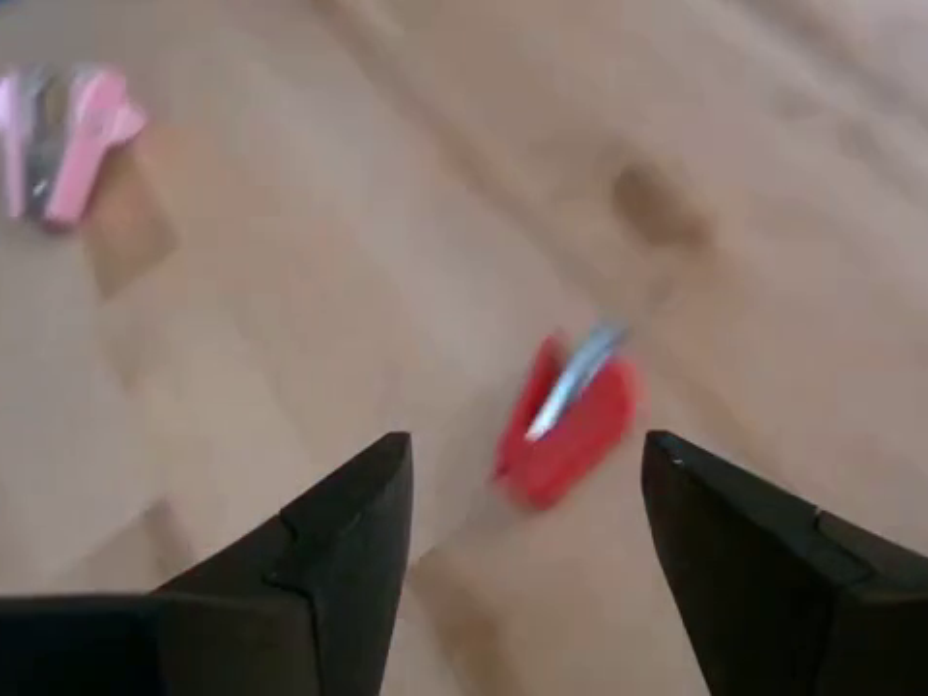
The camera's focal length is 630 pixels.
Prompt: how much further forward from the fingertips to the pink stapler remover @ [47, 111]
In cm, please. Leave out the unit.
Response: 12.6

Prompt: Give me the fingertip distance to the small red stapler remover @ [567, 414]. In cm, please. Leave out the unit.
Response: 3.6

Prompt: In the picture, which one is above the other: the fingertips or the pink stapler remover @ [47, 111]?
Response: the pink stapler remover @ [47, 111]

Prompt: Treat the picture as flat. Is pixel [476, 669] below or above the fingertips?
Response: below

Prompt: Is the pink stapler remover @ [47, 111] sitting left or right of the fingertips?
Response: left

